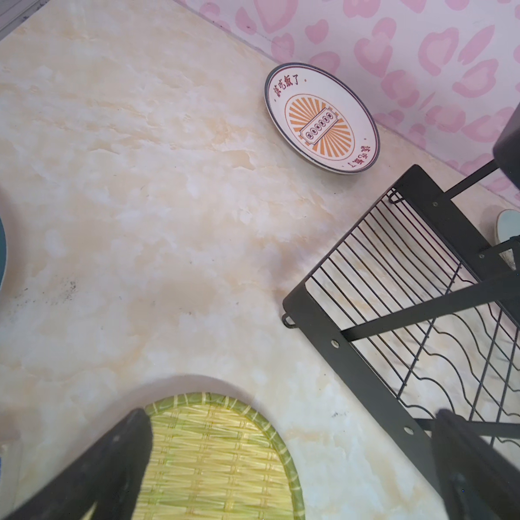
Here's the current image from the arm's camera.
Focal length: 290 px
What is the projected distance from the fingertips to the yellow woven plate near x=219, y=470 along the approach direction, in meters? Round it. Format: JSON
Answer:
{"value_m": 0.07}
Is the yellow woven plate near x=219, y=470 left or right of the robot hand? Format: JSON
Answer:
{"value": "left"}
